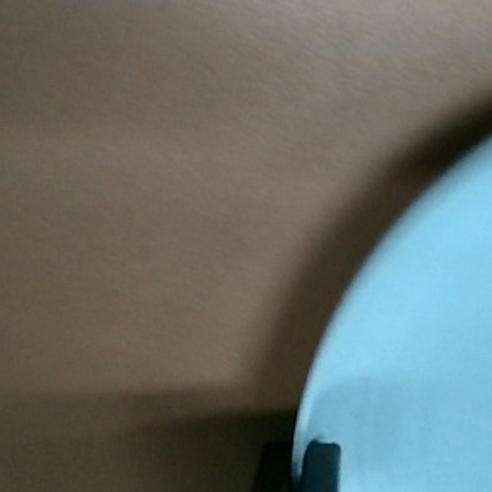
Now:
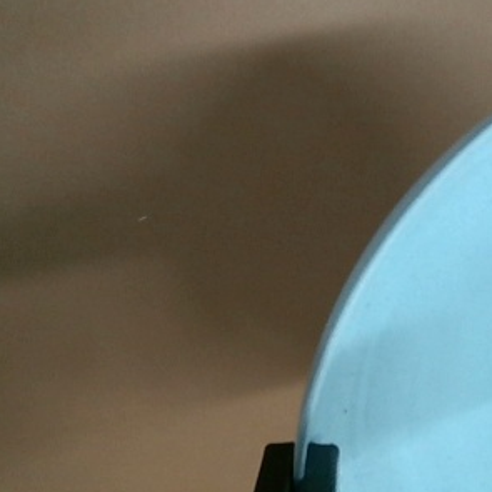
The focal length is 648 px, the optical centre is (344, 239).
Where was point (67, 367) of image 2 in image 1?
out of view
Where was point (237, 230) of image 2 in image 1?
out of view
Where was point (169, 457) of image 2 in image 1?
out of view
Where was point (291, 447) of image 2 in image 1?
on the gripper
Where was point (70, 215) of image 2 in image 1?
out of view
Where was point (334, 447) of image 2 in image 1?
on the gripper
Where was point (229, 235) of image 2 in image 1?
out of view
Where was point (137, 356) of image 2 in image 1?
out of view
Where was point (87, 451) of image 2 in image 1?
out of view
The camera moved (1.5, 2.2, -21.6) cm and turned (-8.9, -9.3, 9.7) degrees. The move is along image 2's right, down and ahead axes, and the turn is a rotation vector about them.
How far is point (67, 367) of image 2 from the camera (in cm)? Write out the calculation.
Same point in image 1: out of view, so can't triangulate
Depth ≈ 37.6 cm
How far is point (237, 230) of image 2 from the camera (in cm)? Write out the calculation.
Same point in image 1: out of view, so can't triangulate
Depth ≈ 36.1 cm
